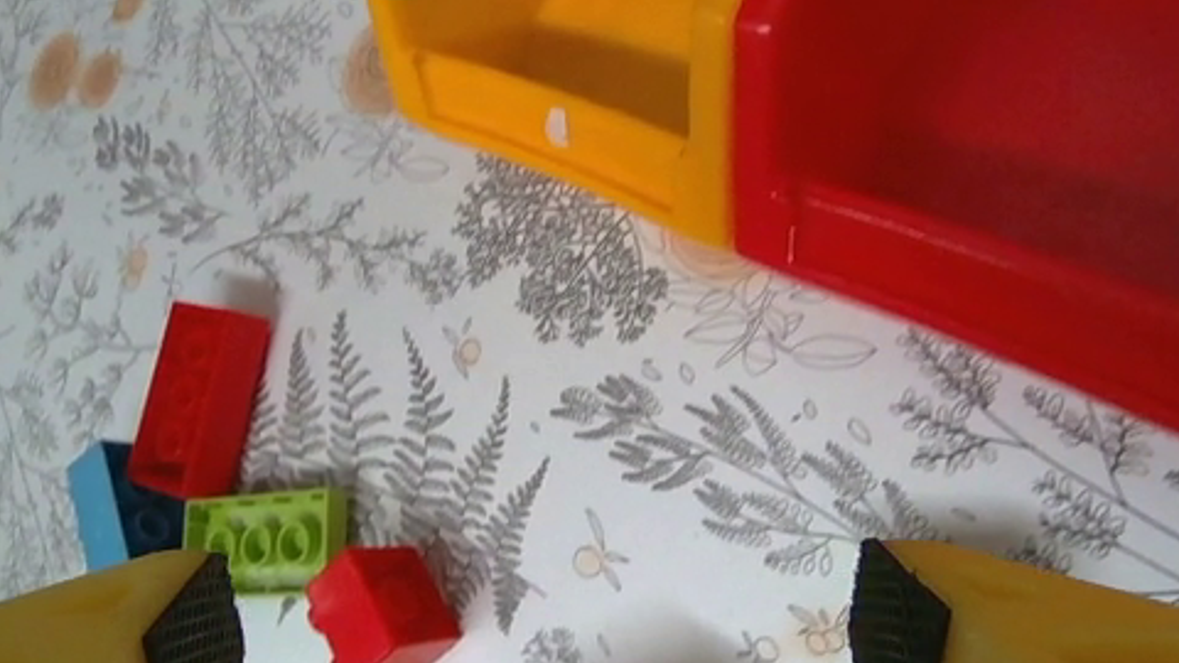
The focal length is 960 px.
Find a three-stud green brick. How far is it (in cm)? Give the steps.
Location: (276, 538)
Edges: (263, 495), (270, 593)
Size in the image = √((270 − 263)² + (593 − 495)²) = 98 px
Physical size ≈ 3.1 cm
Distance = focal length × physical size ÷ size in the image = 960 × 3.1 ÷ 98 = 30.4 cm
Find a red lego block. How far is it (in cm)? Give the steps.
Location: (381, 612)
Edges: (327, 639), (435, 585)
Size in the image = √((435 − 327)² + (639 − 585)²) = 121 px
Physical size ≈ 3.4 cm
Distance = focal length × physical size ÷ size in the image = 960 × 3.4 ÷ 121 = 27.0 cm
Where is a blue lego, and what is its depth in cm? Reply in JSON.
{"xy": [124, 519], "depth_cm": 31.8}
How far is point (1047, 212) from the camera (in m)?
0.224
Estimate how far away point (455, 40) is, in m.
0.295
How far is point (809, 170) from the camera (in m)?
0.222
